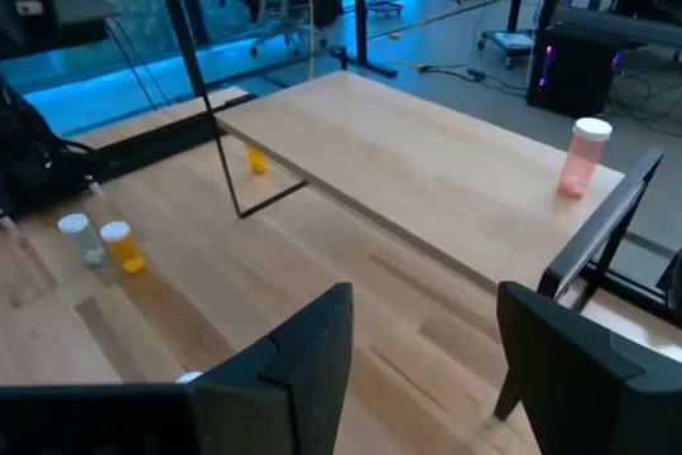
Input: How much is the width of the pink bottle?
Options: 2.5 cm | 5.3 cm
Output: 2.5 cm
Input: What's the distance to the pink bottle from the camera position?
Options: 31.2 cm | 61.5 cm
Output: 31.2 cm
Input: Give me the longest visible dimension of the pink bottle.
Options: 27.5 cm | 56.2 cm | 13.5 cm | 6.6 cm
Output: 6.6 cm
